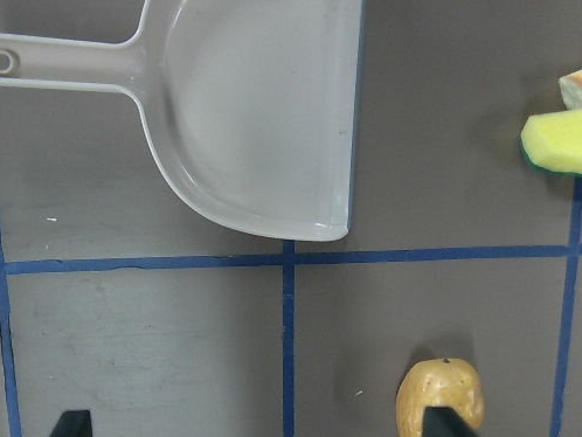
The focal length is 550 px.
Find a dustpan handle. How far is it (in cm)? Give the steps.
Pixel: (22, 61)
Opposite edges: (33, 86), (36, 37)
Span in the image = sqrt((36 - 33)**2 + (86 - 37)**2) = 49 px
Real span ~ 3.0 cm
Distance = focal length * real span / span in the image = 550 * 3.0 / 49 = 33.7 cm
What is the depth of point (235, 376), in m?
0.471
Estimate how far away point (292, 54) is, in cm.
41.6
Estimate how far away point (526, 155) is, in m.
0.436
